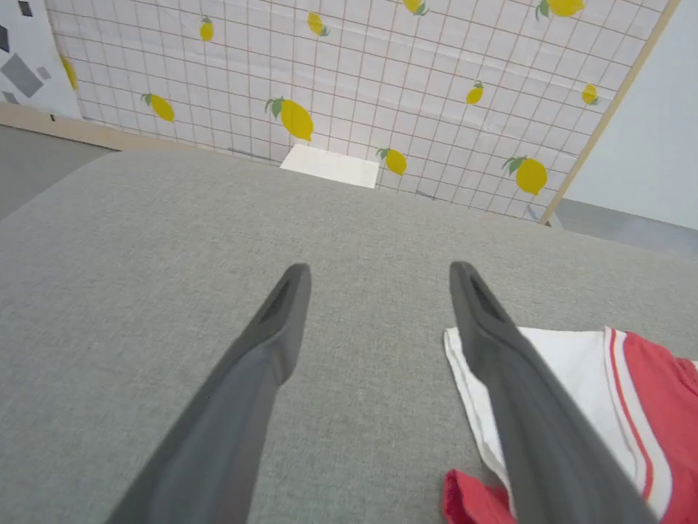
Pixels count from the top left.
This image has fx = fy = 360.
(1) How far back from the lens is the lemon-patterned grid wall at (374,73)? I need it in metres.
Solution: 0.74m from the camera.
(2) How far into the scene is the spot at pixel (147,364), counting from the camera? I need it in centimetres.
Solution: It's 21cm away.
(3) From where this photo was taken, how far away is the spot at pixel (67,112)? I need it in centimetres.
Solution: That's 92cm.
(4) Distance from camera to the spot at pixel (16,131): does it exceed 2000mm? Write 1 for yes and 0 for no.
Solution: 0
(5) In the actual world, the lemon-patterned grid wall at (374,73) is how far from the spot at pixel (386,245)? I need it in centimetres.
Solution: About 58cm.
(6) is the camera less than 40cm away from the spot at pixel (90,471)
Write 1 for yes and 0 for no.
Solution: 1
